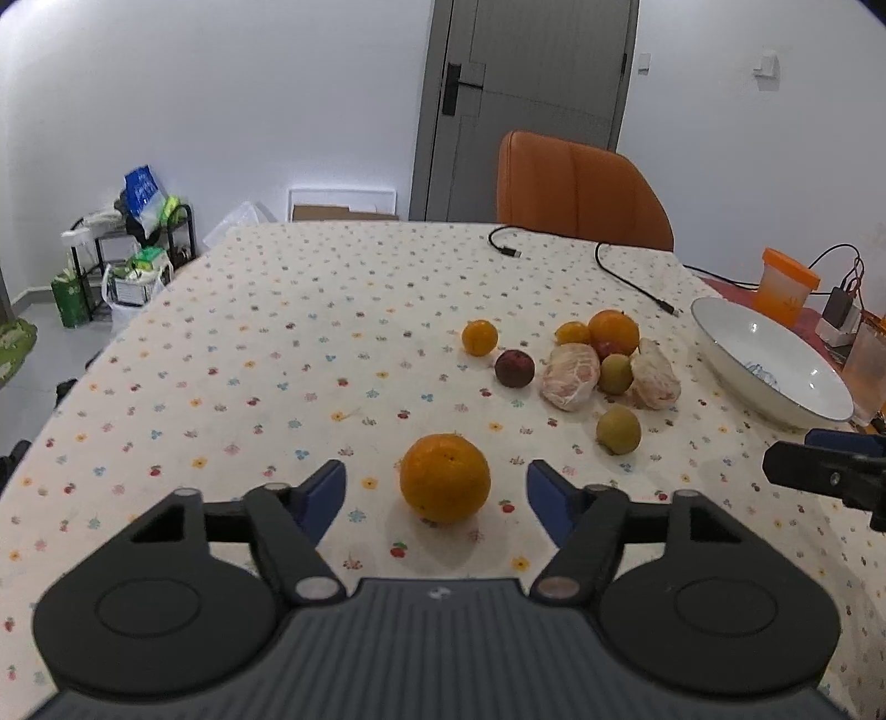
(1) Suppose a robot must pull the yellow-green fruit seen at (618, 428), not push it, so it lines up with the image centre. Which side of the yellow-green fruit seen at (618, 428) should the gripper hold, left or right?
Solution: left
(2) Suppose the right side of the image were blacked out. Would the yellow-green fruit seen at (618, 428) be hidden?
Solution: yes
